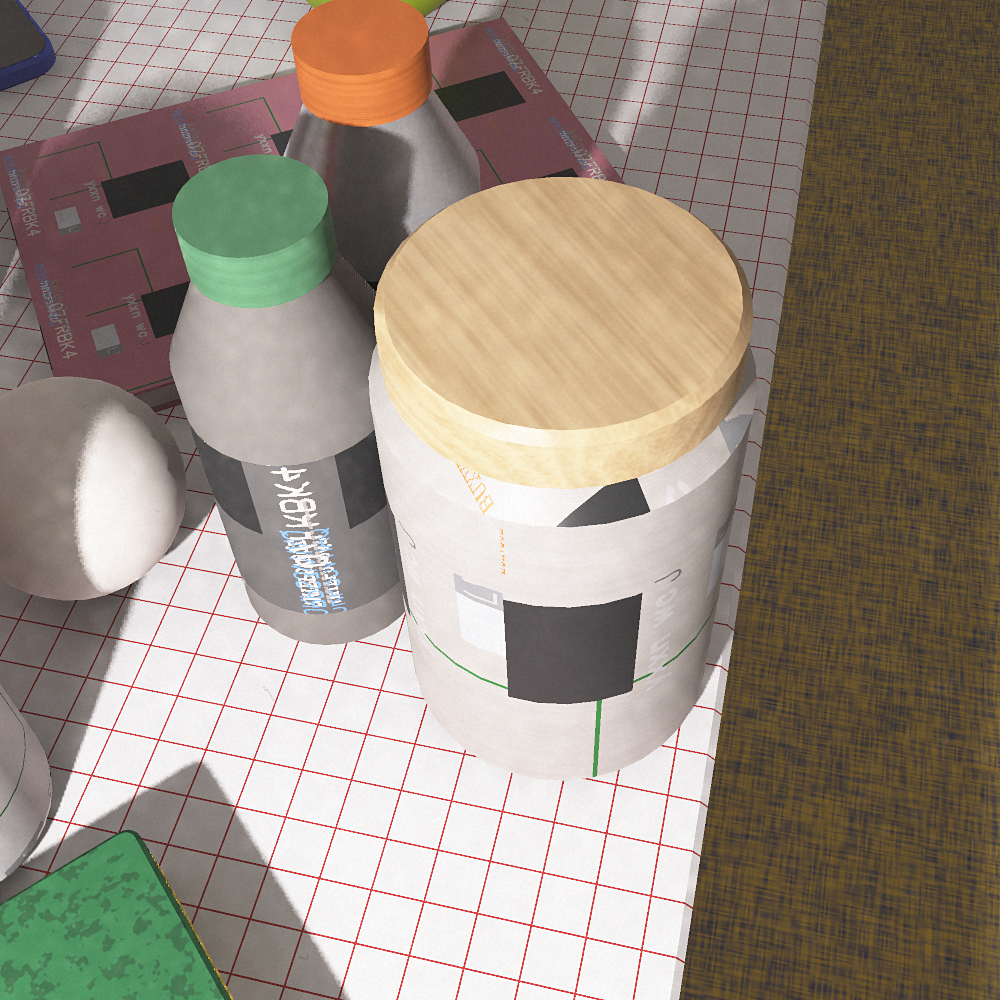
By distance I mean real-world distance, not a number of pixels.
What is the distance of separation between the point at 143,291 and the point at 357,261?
123 mm

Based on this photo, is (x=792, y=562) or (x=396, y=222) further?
(x=792, y=562)

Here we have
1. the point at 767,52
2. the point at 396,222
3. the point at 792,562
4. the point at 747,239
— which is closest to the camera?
the point at 396,222

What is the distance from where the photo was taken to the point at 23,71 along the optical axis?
481mm

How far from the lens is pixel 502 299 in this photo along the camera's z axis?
229 millimetres

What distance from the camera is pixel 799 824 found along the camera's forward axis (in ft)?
3.407

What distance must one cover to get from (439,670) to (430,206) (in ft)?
0.347

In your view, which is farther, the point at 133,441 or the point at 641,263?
the point at 133,441

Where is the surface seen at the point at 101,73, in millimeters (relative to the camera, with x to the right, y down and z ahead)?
(-149, -159, 487)

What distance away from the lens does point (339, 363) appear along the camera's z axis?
0.871 feet

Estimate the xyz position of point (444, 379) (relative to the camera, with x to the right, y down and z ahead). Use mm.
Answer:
(-9, -20, 218)

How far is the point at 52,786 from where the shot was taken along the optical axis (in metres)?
0.310

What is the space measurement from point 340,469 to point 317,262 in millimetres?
49

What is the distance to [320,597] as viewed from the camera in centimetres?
31.7

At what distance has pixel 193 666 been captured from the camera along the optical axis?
0.333 m

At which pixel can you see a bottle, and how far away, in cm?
(285,398), 26.4 cm

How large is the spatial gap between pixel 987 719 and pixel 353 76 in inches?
37.88

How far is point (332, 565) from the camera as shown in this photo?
30.7 cm
